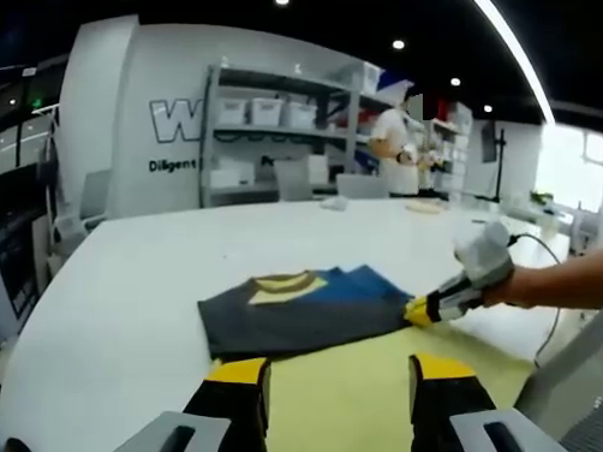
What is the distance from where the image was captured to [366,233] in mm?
819

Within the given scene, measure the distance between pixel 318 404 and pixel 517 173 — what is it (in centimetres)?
595.8

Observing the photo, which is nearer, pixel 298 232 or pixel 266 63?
pixel 298 232

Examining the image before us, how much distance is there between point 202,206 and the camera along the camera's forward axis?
266.8 centimetres

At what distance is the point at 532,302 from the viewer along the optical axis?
21.7cm

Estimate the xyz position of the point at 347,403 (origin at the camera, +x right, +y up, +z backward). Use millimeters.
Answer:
(42, -182, -215)

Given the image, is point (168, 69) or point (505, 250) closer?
point (505, 250)

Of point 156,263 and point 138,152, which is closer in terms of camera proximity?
point 156,263

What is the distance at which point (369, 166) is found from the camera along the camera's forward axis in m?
3.58

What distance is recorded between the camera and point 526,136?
363.2 centimetres

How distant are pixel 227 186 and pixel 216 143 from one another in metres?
0.73

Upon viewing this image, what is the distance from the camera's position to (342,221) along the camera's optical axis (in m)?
0.96

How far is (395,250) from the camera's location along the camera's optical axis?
0.68 metres

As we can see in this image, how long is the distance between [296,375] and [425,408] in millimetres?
223

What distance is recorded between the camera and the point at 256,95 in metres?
2.63

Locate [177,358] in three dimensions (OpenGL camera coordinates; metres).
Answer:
(-0.164, -0.161, -0.264)

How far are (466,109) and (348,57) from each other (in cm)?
305.9
